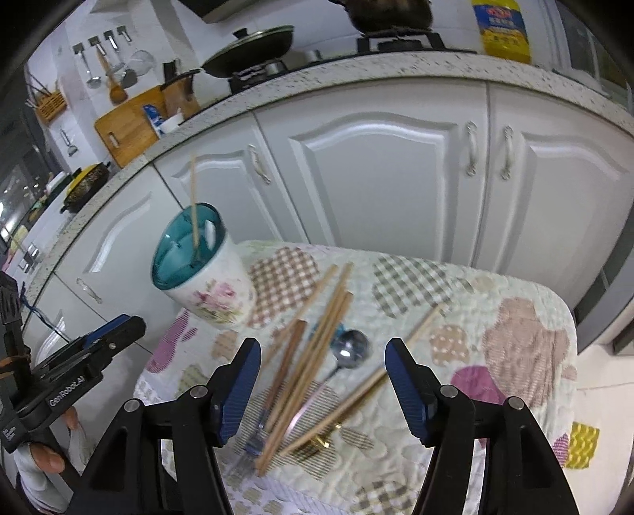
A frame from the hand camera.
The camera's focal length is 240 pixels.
1. How much greater is the camera distance to the spot at pixel x=189, y=195 than to the spot at pixel x=338, y=342?
16.8 inches
2. What's the depth of the spot at pixel x=347, y=400 in this frame?
8.7 inches
3. Can you estimate how far the spot at pixel x=223, y=188 is from the spot at pixel x=273, y=487?
26.5 inches
4. What is the depth value of the spot at pixel x=223, y=188?
24.0 inches
